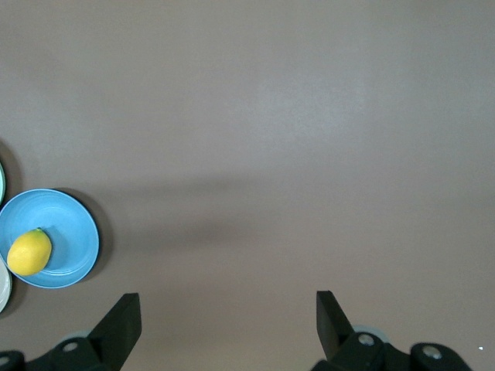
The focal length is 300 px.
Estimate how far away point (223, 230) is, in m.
0.589
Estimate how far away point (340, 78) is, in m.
0.543
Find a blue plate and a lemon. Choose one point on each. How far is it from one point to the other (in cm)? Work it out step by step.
Blue plate: pixel (74, 231), depth ~ 58.5 cm
Lemon: pixel (30, 252), depth ~ 54.1 cm
Offset in the image plane ~ 6.4 cm
Depth offset = 58.5 - 54.1 = 4.4 cm
Total distance = sqrt(offset in the image plane**2 + depth offset**2) = sqrt(6.4**2 + 4.4**2) = 7.8 cm
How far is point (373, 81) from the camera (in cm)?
54.3
